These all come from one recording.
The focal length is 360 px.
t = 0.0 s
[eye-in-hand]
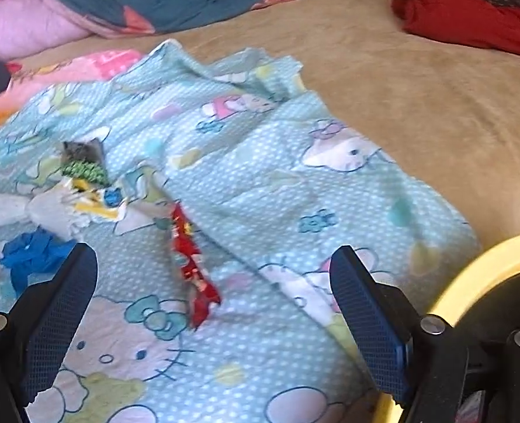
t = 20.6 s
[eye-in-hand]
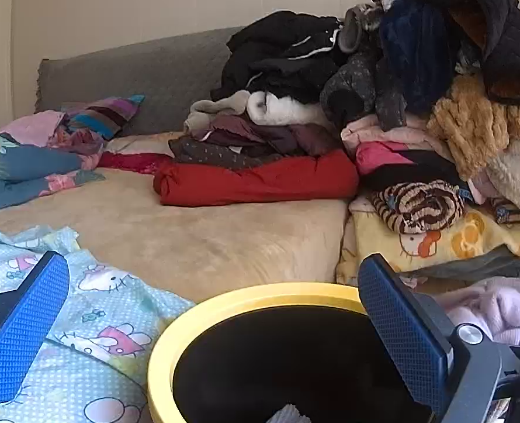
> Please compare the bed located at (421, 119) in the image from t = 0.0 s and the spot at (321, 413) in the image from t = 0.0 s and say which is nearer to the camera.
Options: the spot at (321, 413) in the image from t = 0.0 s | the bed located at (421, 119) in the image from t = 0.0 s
the spot at (321, 413) in the image from t = 0.0 s
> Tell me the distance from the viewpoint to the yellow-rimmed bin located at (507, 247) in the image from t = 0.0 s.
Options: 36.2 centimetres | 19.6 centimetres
19.6 centimetres
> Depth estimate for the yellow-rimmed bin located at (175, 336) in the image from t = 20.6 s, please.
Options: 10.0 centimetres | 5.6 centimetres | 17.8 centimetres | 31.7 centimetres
31.7 centimetres
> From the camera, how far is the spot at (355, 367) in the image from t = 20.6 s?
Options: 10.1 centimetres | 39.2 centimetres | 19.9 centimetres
39.2 centimetres
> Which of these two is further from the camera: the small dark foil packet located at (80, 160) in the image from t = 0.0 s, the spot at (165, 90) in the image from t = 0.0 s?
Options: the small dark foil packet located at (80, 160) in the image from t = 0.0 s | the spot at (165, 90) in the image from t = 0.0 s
the spot at (165, 90) in the image from t = 0.0 s
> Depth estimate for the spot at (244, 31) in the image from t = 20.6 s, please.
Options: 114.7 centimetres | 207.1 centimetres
114.7 centimetres
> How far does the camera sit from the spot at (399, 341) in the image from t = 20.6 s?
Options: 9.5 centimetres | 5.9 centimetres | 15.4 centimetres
9.5 centimetres
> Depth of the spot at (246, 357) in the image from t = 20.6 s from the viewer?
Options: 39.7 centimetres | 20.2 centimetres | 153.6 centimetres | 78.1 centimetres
39.7 centimetres
